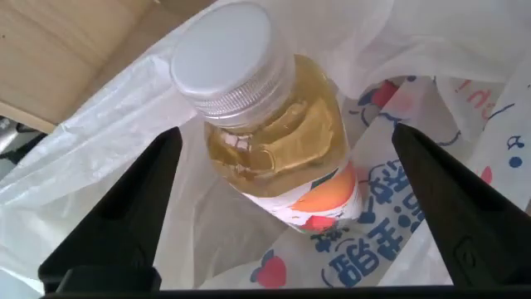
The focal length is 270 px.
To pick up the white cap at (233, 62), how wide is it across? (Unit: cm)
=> About 3.3 cm across.
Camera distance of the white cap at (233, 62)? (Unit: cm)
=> About 7.5 cm.
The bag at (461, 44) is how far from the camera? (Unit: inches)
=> 6.8 in or so.
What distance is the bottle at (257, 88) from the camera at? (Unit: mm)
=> Looks like 74 mm.
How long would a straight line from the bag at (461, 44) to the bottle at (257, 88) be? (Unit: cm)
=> Somewhere around 16.9 cm.
